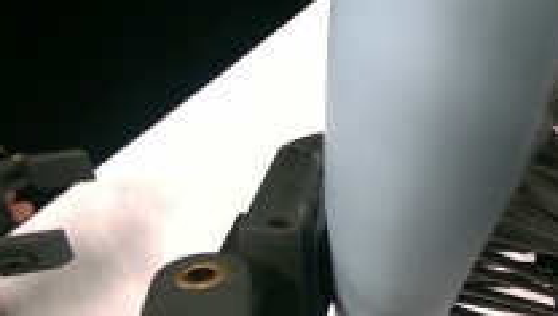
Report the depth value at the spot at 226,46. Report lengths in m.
1.279 metres
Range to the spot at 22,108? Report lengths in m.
1.126 metres
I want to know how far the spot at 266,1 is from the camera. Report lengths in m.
1.290 metres
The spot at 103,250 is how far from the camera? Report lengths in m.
0.485 metres
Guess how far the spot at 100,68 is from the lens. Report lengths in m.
1.166 metres
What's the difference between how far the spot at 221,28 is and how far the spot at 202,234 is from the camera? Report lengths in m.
0.815 metres
